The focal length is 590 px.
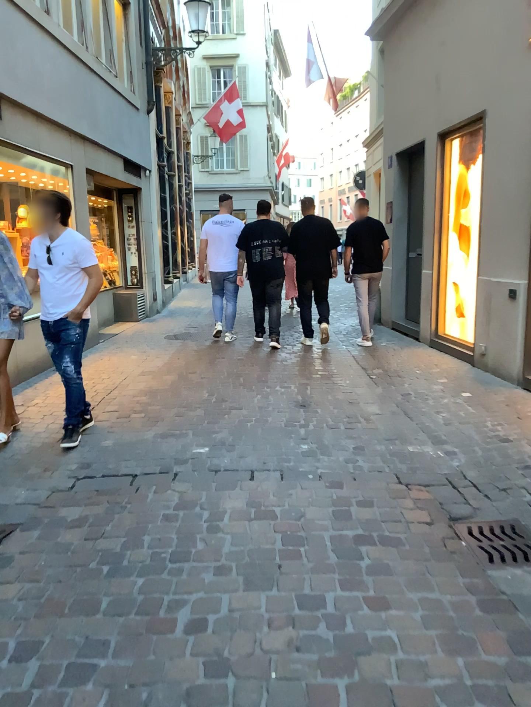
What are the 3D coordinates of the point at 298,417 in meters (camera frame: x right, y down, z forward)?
(0.26, 0.54, 4.43)

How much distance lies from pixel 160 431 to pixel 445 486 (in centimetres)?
194

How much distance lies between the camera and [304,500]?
2.92 m

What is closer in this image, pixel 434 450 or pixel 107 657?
pixel 107 657

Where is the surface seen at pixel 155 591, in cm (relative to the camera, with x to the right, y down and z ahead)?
(-42, 94, 227)

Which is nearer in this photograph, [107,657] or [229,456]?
[107,657]

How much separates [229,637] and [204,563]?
48cm

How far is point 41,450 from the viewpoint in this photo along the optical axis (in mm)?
3883

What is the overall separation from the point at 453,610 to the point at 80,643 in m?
1.28

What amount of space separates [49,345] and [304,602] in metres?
2.54

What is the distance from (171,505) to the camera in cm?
283

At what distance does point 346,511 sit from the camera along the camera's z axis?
9.11ft

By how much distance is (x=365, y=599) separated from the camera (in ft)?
6.91

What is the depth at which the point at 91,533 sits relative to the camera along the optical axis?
2.69 metres

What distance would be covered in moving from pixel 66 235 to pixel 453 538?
2.97m

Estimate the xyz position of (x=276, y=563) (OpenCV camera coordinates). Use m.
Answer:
(0.05, 0.89, 2.41)

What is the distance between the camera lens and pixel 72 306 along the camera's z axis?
3.91m

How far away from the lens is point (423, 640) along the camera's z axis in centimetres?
185

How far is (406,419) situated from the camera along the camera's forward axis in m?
4.36

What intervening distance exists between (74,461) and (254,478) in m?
1.12
